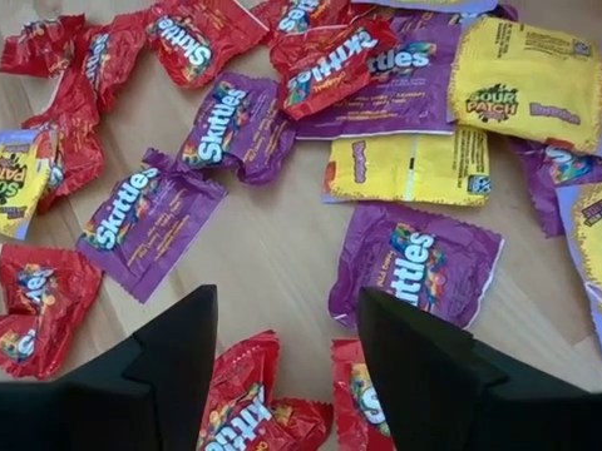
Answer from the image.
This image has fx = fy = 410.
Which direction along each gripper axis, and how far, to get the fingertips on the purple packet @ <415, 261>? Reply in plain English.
In the gripper frame, the offset from the fingertips to the purple packet @ <415, 261> is 7.0 centimeters right, 2.9 centimeters down and 8.4 centimeters forward.
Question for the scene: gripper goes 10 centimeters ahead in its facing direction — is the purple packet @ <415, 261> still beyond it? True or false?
false
